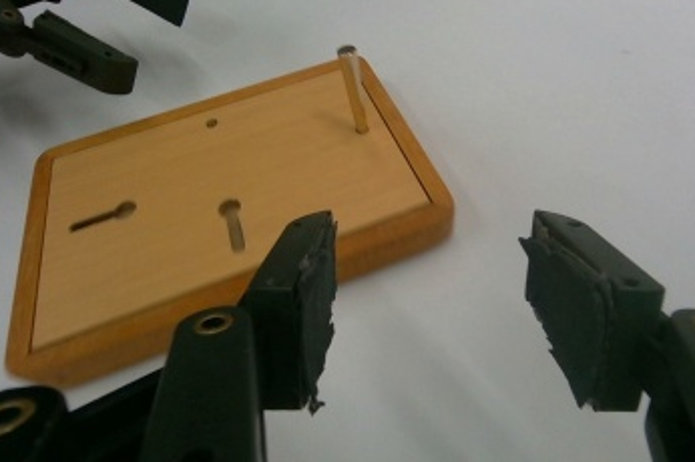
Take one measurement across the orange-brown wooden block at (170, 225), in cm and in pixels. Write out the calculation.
Physical size ~ 17.0 cm
Edge pixels: (17, 285), (411, 133)
Size in the image = sqrt((411 - 17)**2 + (285 - 133)**2) = 422 px
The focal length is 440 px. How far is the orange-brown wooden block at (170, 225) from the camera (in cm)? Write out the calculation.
Distance from the camera = focal length * physical size / size in the image = 440 * 17.0 / 422 = 17.7 cm
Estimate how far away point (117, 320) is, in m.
0.157
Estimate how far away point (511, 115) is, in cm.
23.3
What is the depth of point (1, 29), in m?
0.184
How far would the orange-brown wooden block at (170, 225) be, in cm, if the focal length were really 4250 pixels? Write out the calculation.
Distance from the camera = focal length * physical size / size in the image = 4250 * 17.0 / 422 = 171.2 cm
